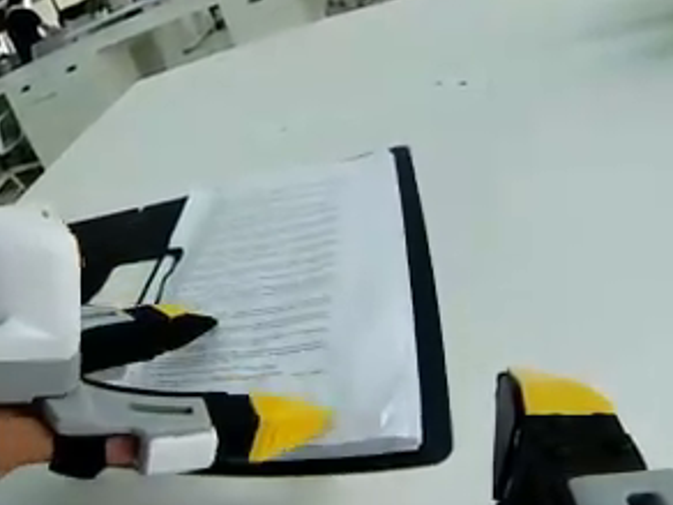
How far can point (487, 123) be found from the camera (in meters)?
0.460

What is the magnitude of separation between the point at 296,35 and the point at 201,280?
786 mm

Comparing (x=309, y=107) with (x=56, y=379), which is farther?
(x=309, y=107)

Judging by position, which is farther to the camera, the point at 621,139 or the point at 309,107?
the point at 309,107

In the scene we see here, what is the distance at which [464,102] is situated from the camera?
0.509 metres

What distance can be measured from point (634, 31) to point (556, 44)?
12.8 centimetres

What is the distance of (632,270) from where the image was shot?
27.2 cm

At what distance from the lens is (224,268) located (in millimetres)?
378

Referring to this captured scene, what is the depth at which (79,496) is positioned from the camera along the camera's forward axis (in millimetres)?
242

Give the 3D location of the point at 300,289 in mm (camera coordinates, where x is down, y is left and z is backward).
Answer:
(26, 24, -338)

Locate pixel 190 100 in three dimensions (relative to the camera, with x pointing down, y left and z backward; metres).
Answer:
(-0.274, 0.262, -0.821)

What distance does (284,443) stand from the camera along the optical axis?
8.29 inches

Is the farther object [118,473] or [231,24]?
[231,24]

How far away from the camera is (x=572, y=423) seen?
125mm

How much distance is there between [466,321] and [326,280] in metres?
0.103

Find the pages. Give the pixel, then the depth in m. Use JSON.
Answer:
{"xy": [314, 275], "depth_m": 0.346}

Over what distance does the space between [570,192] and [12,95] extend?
2.936 meters

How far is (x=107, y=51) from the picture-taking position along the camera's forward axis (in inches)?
92.86
